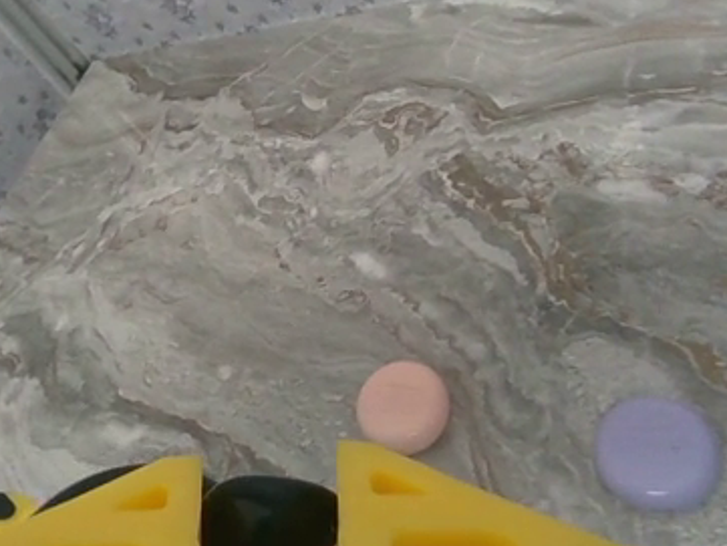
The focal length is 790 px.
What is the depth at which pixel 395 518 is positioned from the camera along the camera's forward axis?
7.7 centimetres

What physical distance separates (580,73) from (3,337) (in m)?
0.484

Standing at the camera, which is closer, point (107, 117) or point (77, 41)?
point (107, 117)

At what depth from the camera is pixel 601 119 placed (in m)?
0.495

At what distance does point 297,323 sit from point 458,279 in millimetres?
105

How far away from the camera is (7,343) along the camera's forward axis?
24.19 inches

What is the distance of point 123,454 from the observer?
0.501m

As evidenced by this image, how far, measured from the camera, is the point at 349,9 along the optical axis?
696 mm

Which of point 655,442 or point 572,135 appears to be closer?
point 655,442

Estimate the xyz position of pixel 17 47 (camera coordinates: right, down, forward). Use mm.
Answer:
(-390, -254, 827)

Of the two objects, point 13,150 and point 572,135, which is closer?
point 572,135

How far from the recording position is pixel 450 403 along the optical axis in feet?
1.410

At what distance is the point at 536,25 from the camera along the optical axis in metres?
0.565

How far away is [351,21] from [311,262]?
0.252 meters

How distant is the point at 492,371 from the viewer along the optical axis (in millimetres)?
431

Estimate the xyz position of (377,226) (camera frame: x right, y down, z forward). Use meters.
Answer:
(0.008, -0.031, 0.522)

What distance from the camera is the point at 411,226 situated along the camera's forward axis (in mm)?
509

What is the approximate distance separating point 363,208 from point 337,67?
0.163 meters

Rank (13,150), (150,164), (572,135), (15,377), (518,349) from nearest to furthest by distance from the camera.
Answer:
(518,349) < (572,135) < (15,377) < (150,164) < (13,150)

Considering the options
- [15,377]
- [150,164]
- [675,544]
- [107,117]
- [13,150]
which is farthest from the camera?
[13,150]

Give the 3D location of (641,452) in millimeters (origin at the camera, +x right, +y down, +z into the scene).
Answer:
(117, 75, 361)

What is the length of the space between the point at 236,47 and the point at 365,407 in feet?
1.396

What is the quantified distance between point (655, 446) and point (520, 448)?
65 millimetres
